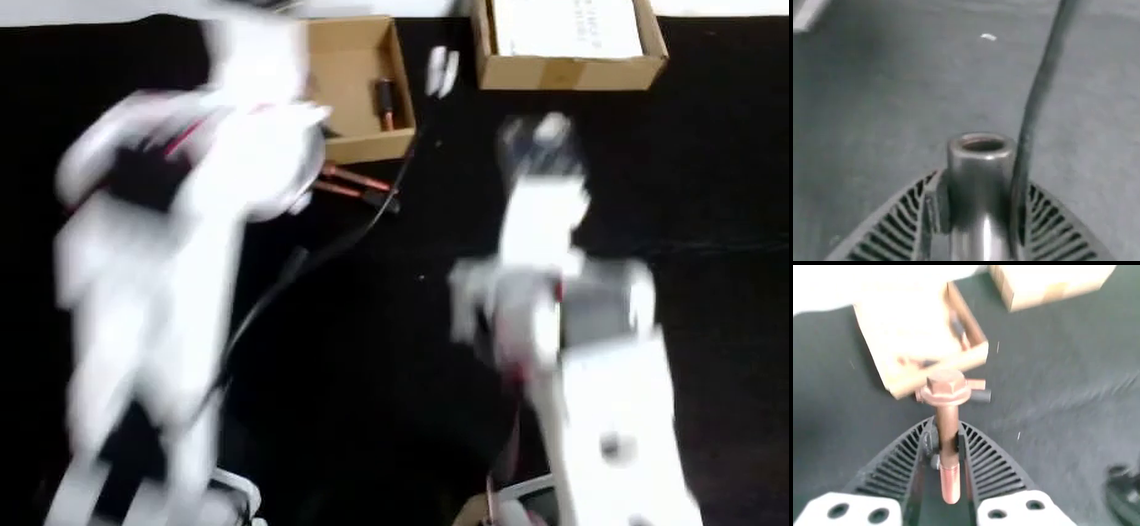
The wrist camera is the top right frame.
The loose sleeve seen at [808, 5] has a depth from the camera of 280 mm.
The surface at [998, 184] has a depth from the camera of 111 mm.
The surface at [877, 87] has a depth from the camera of 272 mm.
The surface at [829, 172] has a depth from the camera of 279 mm.
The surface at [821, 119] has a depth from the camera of 280 mm.
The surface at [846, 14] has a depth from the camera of 275 mm.
